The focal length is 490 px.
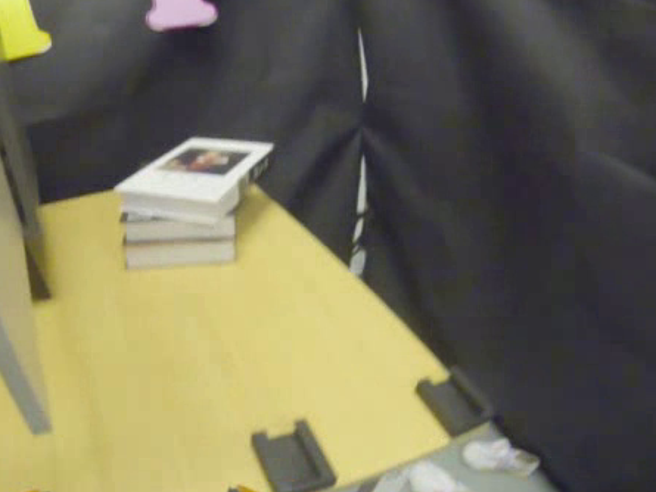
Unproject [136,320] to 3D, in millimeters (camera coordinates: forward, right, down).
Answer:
(500, -217, 96)

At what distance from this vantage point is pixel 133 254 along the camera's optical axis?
0.602 meters

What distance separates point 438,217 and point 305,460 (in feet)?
2.607

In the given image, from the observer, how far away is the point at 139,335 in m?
0.479

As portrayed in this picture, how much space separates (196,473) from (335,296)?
296 mm

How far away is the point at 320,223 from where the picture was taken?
3.910 ft

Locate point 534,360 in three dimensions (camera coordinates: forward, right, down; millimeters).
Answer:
(943, 476, 243)

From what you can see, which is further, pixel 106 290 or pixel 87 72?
pixel 87 72

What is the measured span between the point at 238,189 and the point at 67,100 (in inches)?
17.47

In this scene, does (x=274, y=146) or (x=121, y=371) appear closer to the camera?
(x=121, y=371)

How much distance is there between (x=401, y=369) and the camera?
470mm

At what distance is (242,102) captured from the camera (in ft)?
3.177

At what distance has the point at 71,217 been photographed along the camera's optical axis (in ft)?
2.373

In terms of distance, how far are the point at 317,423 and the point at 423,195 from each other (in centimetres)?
76.2

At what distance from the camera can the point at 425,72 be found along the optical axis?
3.052ft

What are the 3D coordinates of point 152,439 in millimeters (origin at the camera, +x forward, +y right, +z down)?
(356, -143, 192)

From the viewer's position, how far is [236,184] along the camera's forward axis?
624mm

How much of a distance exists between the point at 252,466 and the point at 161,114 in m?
0.795

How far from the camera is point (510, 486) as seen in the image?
3.307 ft

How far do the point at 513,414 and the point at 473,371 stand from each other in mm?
159

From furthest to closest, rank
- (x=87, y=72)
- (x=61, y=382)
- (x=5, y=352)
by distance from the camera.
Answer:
(x=87, y=72)
(x=61, y=382)
(x=5, y=352)

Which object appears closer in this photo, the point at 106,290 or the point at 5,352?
the point at 5,352

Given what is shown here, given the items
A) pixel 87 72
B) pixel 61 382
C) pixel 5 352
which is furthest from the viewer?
pixel 87 72
